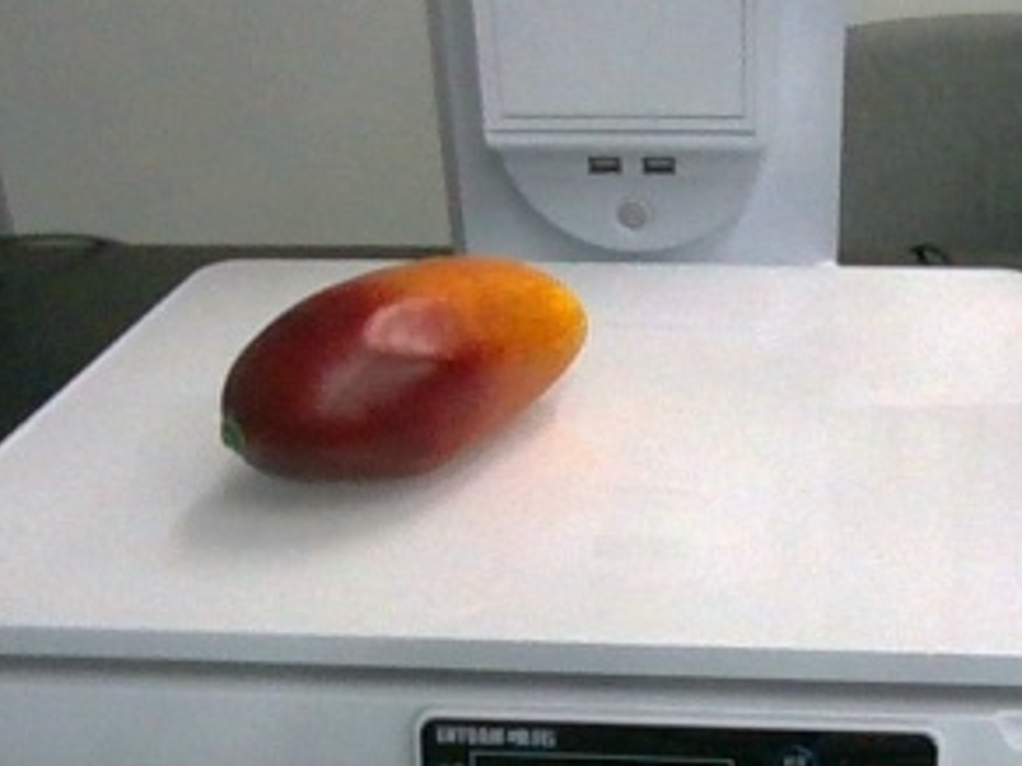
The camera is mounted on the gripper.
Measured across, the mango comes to 2.3 inches.
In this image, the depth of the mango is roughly 15.7 inches.
